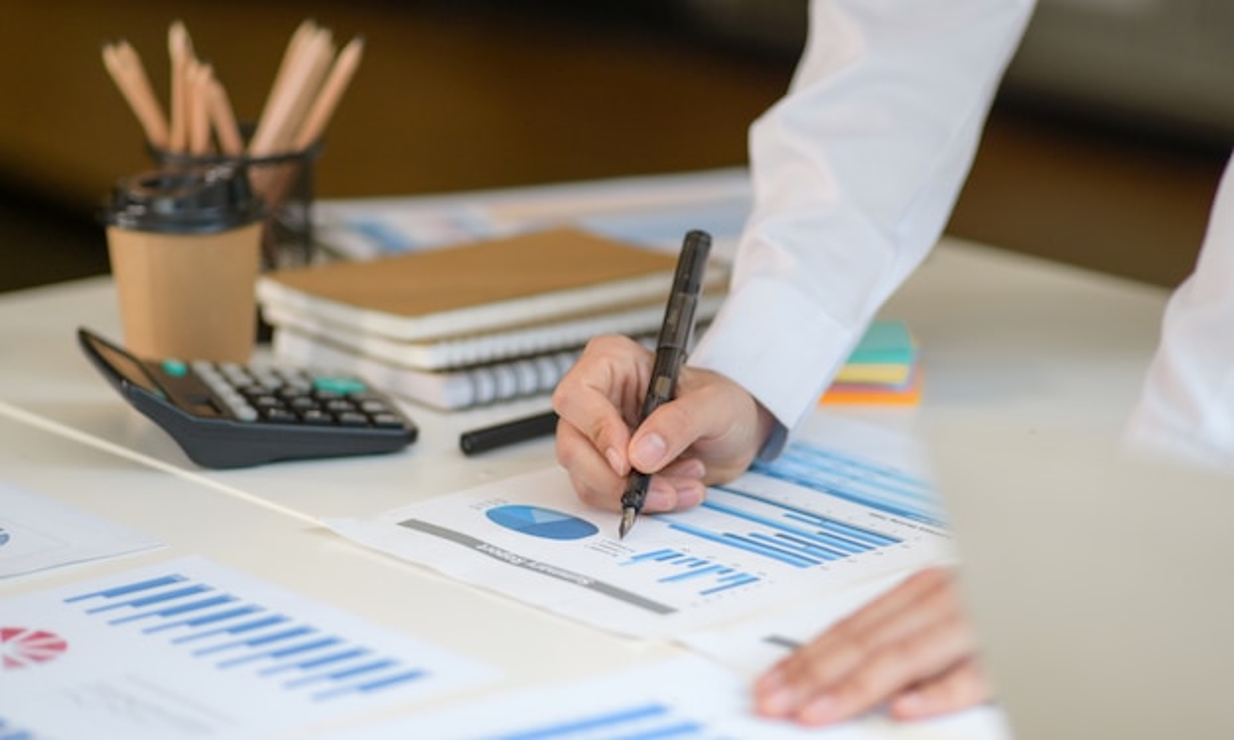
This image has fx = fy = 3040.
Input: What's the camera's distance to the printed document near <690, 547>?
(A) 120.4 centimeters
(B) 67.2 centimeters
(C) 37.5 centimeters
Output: (A)
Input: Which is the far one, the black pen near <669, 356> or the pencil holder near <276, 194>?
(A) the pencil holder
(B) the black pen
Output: (A)
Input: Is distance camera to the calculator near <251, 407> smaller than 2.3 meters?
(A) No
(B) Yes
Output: (B)
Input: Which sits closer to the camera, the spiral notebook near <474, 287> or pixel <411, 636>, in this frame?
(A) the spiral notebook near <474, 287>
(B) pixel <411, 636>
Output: (B)
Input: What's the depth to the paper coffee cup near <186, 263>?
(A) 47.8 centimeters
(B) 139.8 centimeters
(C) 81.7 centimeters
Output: (B)
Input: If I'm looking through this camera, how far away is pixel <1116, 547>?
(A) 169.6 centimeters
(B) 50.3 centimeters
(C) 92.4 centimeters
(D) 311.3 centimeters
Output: (C)
